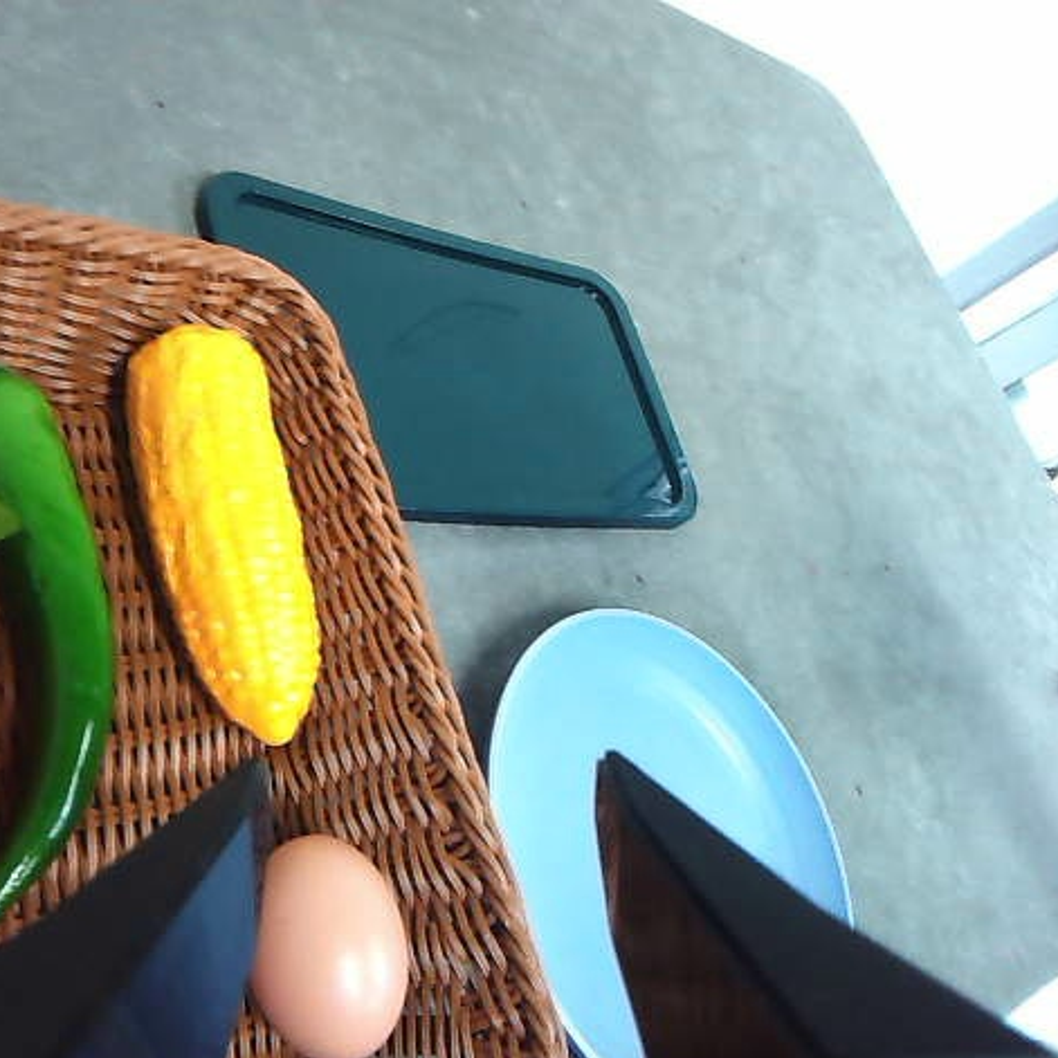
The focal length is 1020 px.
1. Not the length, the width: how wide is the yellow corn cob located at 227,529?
4.5 centimeters
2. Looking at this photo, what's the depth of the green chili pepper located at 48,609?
27.9 centimeters
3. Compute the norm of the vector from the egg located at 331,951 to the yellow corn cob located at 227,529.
12.3 centimeters
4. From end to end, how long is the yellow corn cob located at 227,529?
13.7 centimeters
